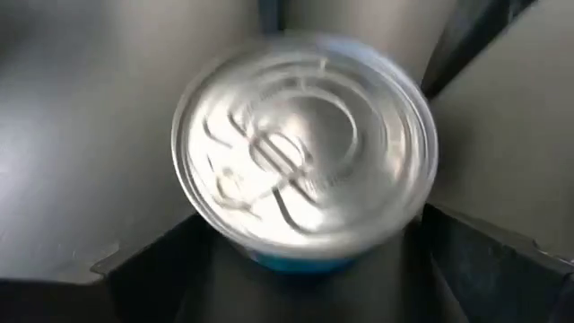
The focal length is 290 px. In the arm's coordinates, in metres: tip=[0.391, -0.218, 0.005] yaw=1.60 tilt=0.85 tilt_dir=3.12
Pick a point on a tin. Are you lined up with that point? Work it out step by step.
Tin: at (305, 147)
Spot straight below the gripper: (316, 215)
Offset right in the image ≈ -0.007 m
Offset up in the image ≈ 0.010 m
Image right, in the arm's axes = (cos(yaw), sin(yaw)) = (cos(1.60), sin(1.60)) = (-0.029, 1.000)
Image up, in the arm's axes = (-sin(yaw), cos(yaw)) = (-1.000, -0.029)
Move = offset right · image right + offset up · image up = -0.007 · (-0.029, 1.000) + 0.010 · (-1.000, -0.029) = (-0.010, -0.007) m
Target = tip + move = (0.391, -0.218) + (-0.010, -0.007) = (0.381, -0.225) m
Length of the move = √((-0.010)² + (-0.007)²) = 0.012 m
Lined up (within 0.02 m)? 0.012 < 0.02, so yes
